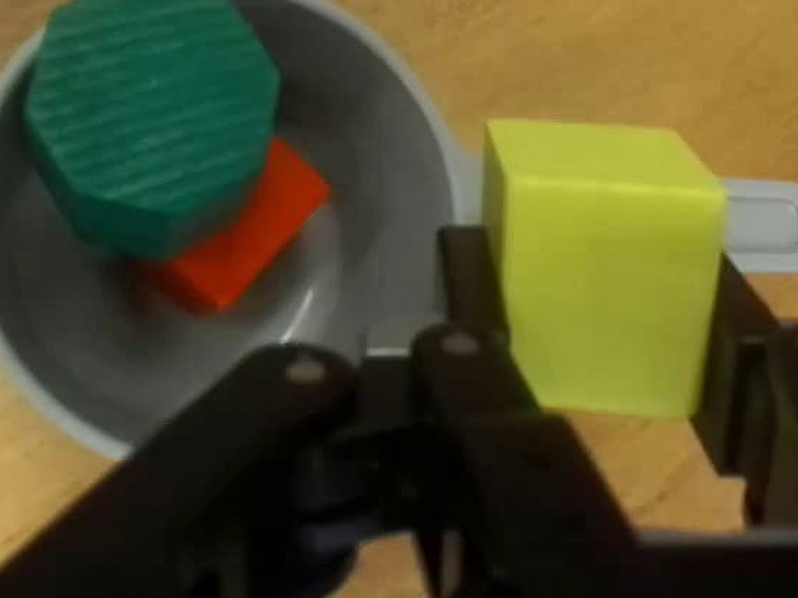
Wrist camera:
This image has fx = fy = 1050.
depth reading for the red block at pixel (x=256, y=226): 20.0 cm
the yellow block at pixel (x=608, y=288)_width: 3.0 cm
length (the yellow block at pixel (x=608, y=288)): 4.4 cm
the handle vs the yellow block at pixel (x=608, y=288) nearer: the yellow block
